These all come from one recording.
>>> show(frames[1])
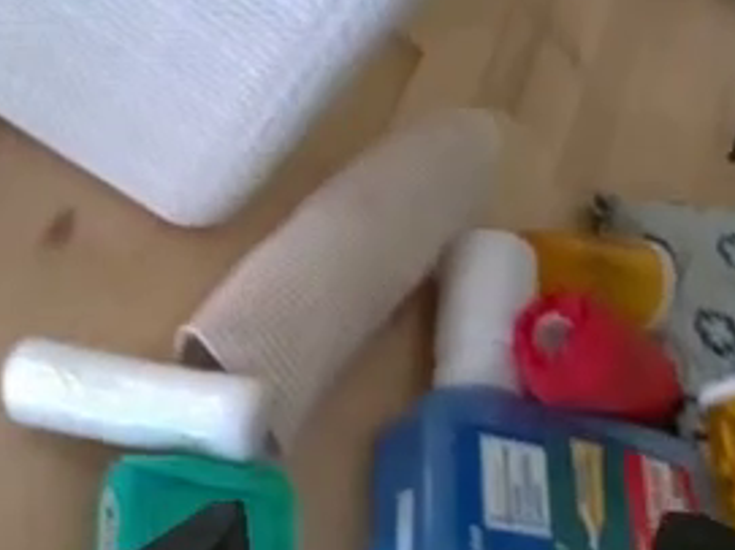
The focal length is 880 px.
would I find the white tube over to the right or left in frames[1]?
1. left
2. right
1. left
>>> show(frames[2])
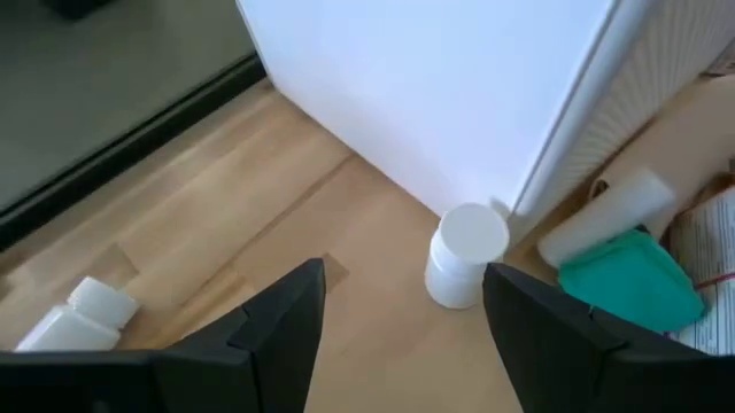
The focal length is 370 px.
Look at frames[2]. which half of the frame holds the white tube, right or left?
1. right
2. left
1. right
